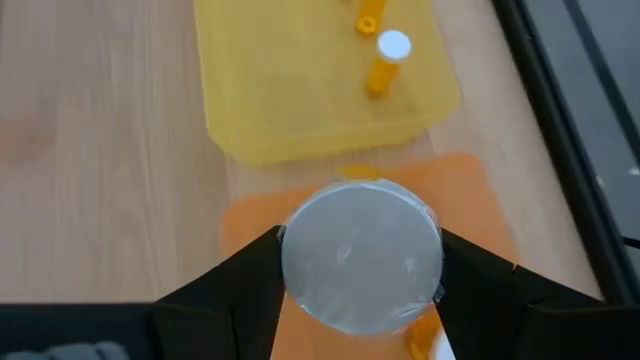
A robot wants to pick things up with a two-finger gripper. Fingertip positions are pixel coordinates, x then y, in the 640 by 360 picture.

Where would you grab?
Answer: [[358, 56], [410, 78]]

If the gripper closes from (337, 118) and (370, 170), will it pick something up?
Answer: Yes

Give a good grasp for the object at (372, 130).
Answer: [[355, 125], [376, 157]]

